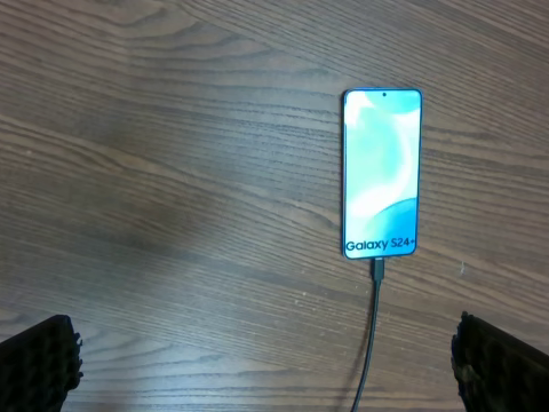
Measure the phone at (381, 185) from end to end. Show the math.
Physical size ≈ 15.6 cm
Opposite edges: (381, 257), (382, 89)
Size in the image = sqrt((382 - 381)^2 + (257 - 89)^2) = 168 px
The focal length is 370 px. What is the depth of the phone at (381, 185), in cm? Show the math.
Depth = focal length * physical size / size in the image = 370 * 15.6 / 168 = 34.4 cm
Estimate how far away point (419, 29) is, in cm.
33.7
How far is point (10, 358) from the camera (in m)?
0.073
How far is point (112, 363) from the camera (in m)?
0.345
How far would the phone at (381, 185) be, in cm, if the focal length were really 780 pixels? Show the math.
Depth = focal length * physical size / size in the image = 780 * 15.6 / 168 = 72.4 cm
